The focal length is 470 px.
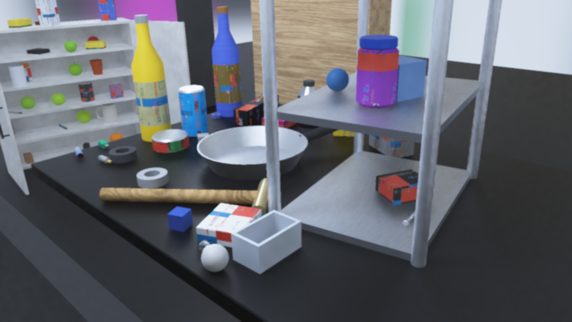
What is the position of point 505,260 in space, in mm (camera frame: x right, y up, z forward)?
(316, -143, 679)

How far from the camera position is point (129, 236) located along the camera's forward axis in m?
0.793

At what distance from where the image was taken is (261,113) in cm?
134.0

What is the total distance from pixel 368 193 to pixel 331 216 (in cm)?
11.1

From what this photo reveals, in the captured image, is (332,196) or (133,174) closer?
(332,196)

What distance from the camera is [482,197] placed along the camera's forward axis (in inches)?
33.97

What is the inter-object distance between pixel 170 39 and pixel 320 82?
899 millimetres

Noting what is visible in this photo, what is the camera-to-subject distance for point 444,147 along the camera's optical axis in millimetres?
1097

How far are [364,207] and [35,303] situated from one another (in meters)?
0.569

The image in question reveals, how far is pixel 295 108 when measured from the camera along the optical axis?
73.5cm

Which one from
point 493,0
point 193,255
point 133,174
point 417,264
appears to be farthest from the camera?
point 133,174

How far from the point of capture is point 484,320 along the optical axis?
56.6 centimetres

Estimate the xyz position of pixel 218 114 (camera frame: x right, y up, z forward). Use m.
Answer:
(-0.195, 0.136, 1.364)

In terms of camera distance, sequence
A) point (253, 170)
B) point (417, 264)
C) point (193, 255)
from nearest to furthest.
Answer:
point (417, 264)
point (193, 255)
point (253, 170)

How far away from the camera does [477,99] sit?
88.3 centimetres

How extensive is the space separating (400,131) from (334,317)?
0.252 metres

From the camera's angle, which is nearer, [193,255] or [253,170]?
[193,255]

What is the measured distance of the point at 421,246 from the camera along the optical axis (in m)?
0.654

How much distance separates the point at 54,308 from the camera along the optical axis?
0.299 meters

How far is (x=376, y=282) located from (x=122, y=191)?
0.493 meters

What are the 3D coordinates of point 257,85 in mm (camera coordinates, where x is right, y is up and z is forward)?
(-161, 426, 2681)

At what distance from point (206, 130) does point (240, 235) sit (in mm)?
576

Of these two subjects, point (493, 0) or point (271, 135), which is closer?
point (271, 135)
